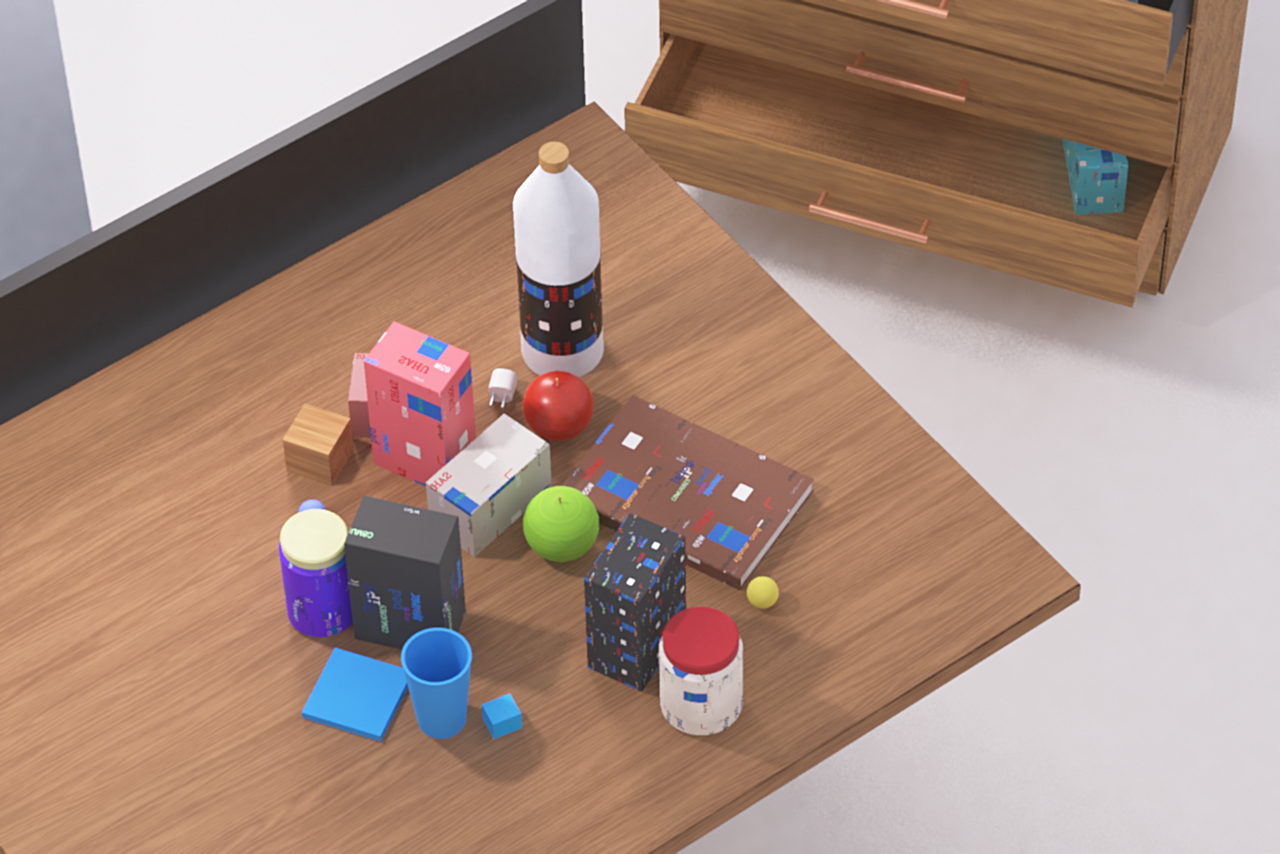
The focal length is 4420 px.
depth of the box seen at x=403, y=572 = 439cm
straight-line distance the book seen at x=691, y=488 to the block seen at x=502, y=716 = 35cm
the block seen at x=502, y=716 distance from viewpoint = 441cm
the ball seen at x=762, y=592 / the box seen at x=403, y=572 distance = 38cm
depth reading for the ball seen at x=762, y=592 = 450cm
